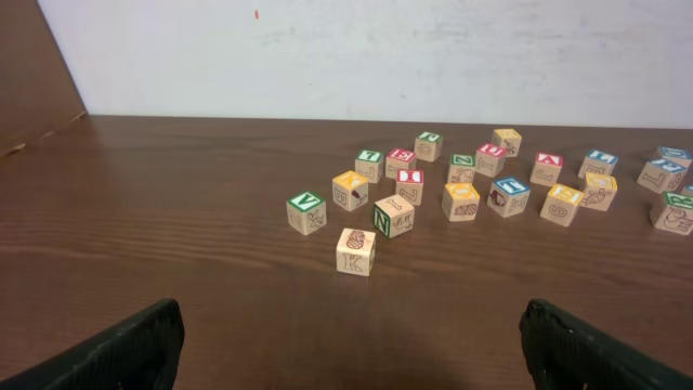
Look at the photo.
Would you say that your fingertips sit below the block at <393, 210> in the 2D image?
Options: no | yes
yes
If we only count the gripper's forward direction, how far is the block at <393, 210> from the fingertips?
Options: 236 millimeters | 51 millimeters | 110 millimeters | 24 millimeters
236 millimeters
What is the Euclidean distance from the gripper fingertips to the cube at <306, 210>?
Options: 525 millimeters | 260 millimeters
260 millimeters
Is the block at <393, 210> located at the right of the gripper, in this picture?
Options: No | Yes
Yes
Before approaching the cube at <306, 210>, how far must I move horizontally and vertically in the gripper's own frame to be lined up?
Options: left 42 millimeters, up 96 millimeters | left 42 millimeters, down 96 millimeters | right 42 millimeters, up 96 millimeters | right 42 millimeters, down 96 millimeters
left 42 millimeters, down 96 millimeters
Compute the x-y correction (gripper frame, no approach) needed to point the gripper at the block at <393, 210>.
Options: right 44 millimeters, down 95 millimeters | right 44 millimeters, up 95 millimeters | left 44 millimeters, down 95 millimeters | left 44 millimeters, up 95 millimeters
right 44 millimeters, down 95 millimeters
